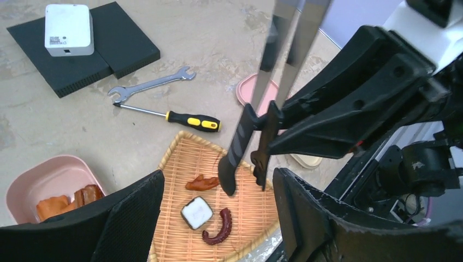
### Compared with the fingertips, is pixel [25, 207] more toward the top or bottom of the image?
Pixel [25, 207] is closer to the bottom edge than the fingertips.

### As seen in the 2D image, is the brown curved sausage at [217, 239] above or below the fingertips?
The brown curved sausage at [217, 239] appears below the fingertips in the 2D image.

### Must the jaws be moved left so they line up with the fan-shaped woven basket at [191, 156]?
Yep.

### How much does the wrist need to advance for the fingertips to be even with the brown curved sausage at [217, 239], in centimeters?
Around 3.6 centimeters forward.

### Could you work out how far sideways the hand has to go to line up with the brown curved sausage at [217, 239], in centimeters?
My estimate is 1.9 centimeters to the left.

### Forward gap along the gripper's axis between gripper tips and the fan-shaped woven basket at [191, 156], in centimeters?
Something like 15.9 centimeters.

